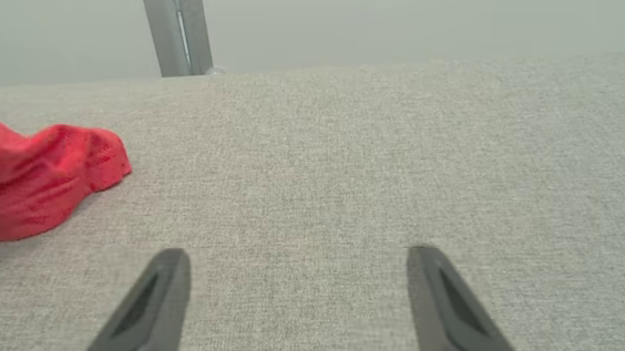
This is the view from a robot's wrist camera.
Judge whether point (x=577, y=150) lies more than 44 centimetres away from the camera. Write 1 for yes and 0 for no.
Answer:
0
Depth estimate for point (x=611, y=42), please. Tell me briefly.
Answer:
Its depth is about 68 centimetres.
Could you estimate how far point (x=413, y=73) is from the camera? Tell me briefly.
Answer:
Depth: 38 centimetres.
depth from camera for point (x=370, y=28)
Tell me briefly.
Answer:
Roughly 67 centimetres from the viewpoint.
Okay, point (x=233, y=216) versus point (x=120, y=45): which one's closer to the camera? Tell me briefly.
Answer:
Should be point (x=233, y=216).
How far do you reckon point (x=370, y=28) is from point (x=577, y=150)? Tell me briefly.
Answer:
Around 41 centimetres, point to point.
